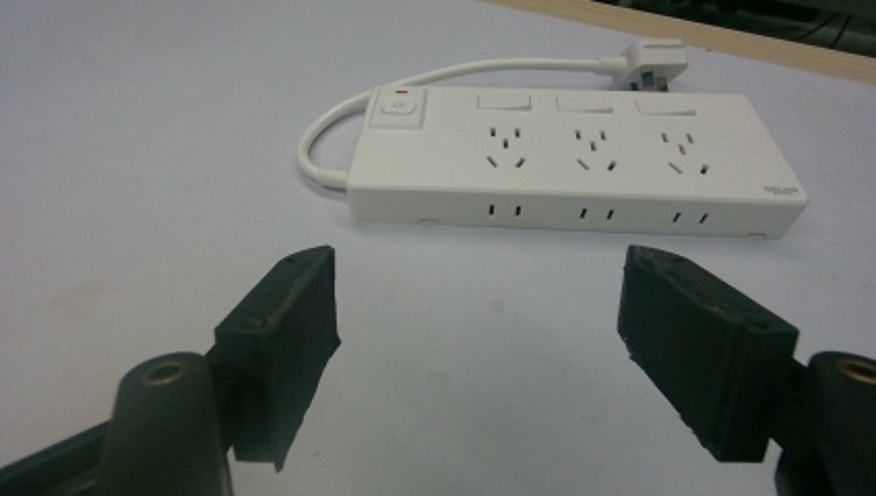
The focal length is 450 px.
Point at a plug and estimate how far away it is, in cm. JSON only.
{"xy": [653, 58], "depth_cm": 26.4}
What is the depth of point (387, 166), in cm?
22.0
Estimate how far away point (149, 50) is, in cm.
34.8
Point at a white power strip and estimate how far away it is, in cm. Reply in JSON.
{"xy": [579, 158], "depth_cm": 22.1}
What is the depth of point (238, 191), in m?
0.24
